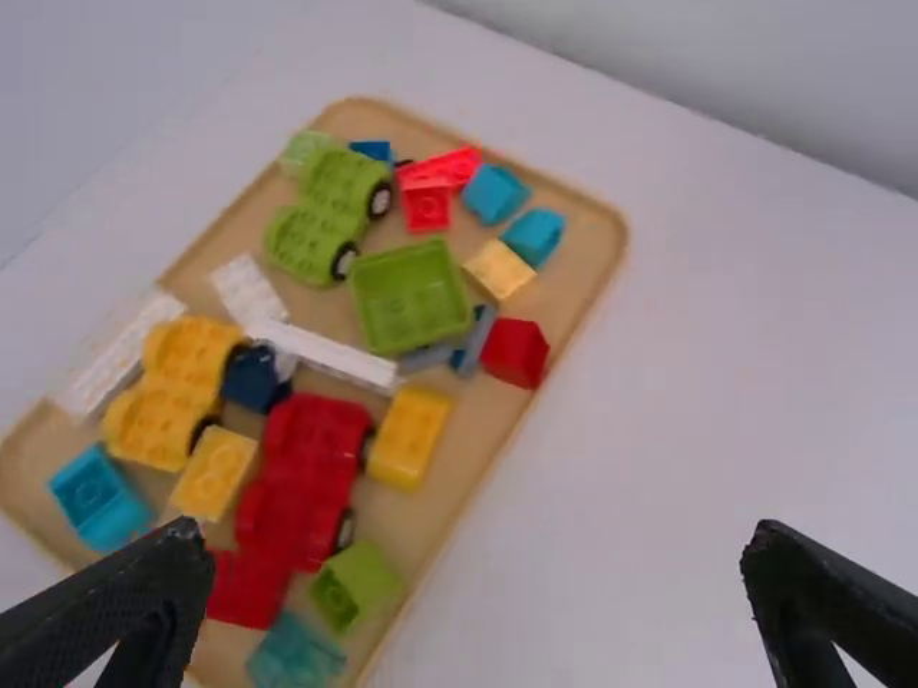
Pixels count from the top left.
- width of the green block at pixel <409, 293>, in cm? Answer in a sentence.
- That'd be about 6.5 cm.
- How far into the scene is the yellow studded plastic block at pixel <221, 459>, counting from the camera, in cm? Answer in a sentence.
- It's 31.9 cm away.
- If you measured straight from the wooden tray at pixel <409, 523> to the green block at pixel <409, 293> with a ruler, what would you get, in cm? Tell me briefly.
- Just about 14.1 cm.
